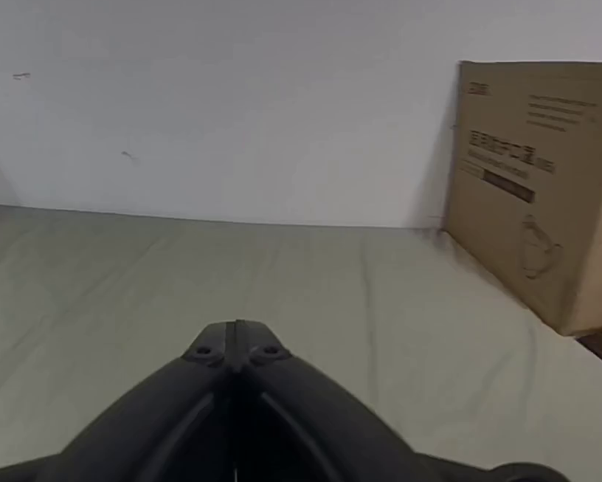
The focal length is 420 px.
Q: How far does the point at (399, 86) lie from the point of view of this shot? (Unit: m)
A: approx. 1.090 m
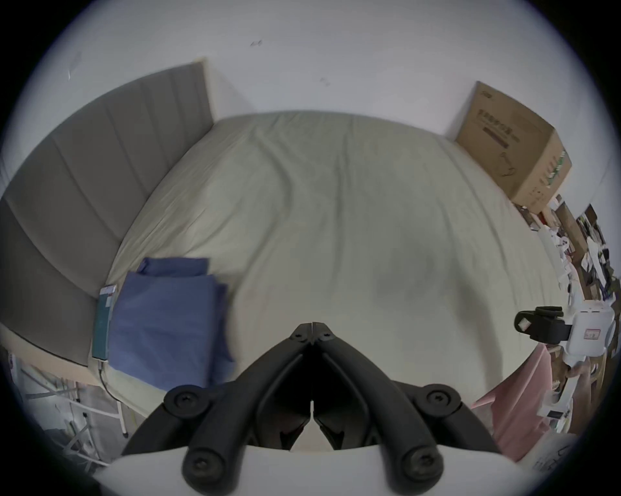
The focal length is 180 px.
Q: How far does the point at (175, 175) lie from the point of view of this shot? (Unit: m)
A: approx. 0.451 m
